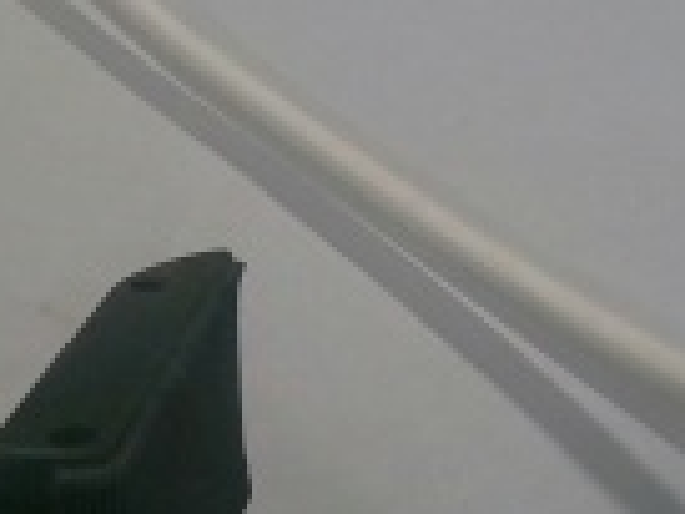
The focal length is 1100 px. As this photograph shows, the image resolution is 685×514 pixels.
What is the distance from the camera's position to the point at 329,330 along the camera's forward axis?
178 mm

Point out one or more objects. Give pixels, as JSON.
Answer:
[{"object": "white cord", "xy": [400, 214]}]

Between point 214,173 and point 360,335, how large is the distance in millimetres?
47

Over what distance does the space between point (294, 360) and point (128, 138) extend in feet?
0.208

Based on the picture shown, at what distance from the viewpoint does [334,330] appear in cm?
17.8

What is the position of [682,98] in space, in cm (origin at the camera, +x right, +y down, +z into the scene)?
(7.2, -3.3, 22.6)

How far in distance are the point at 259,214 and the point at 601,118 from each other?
7.4cm

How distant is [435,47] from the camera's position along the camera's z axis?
0.236 metres

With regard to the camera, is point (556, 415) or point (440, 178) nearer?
point (556, 415)

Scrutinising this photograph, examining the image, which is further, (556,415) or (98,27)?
(98,27)

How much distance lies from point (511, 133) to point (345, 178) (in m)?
0.042

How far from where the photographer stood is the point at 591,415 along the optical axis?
0.548 feet

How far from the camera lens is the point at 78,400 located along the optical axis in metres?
0.075

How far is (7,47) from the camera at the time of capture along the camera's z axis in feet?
0.761

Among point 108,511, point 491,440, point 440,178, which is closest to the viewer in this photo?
point 108,511

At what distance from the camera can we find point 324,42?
0.236 m

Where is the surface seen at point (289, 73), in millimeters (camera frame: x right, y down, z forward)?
(-11, -38, 228)

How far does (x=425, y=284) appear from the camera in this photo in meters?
0.186
